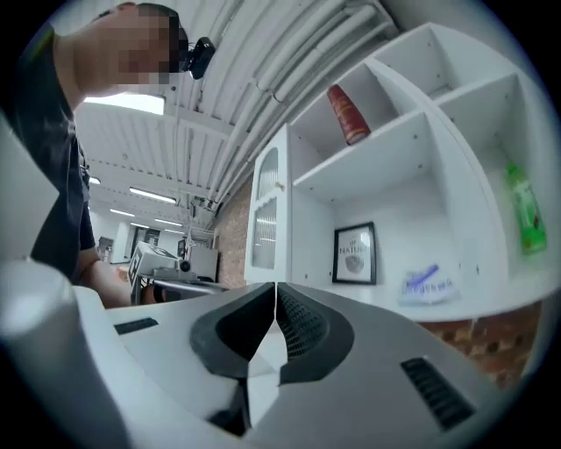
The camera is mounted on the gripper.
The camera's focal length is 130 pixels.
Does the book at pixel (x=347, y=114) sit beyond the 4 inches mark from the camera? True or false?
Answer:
true
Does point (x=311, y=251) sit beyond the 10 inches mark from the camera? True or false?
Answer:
true
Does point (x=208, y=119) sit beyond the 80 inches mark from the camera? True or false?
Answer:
false
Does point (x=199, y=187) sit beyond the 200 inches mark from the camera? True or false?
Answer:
false
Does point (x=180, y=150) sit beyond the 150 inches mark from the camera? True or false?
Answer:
false
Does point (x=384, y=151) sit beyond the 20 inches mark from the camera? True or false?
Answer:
false
